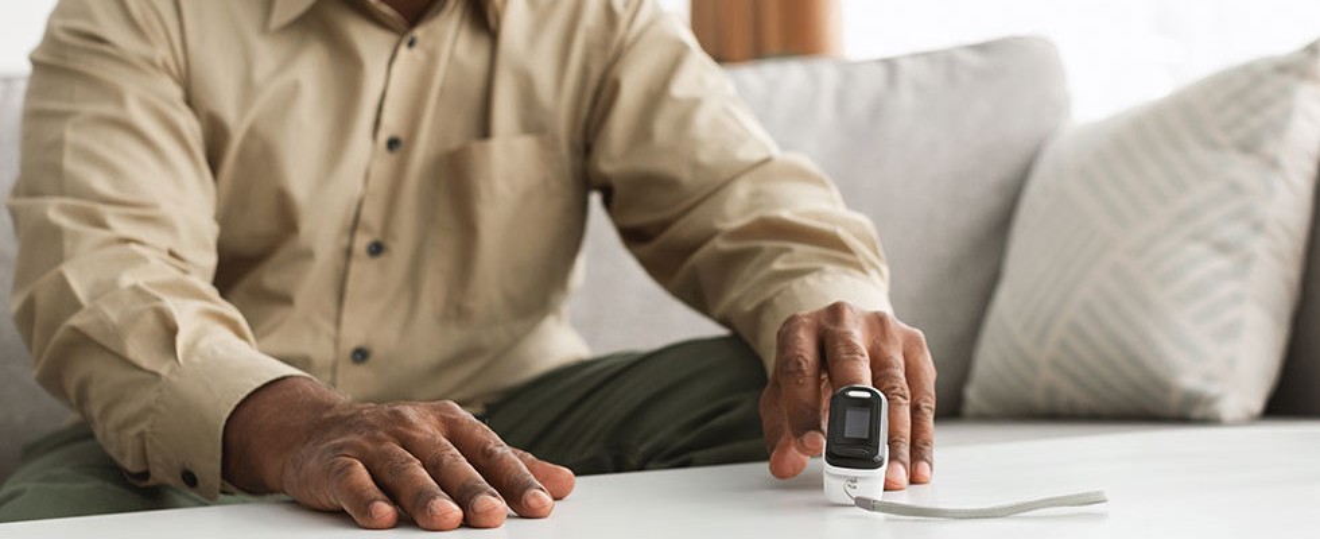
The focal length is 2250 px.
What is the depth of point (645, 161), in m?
1.607
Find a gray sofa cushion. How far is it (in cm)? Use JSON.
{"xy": [886, 171], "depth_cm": 197.5}
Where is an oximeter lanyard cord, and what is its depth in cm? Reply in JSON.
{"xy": [982, 510], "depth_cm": 112.7}
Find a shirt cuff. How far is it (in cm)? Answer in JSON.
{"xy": [204, 411], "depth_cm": 129.7}
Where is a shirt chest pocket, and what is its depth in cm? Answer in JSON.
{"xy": [505, 231], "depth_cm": 162.1}
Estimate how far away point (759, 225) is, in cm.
151.1
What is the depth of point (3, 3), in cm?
253.5
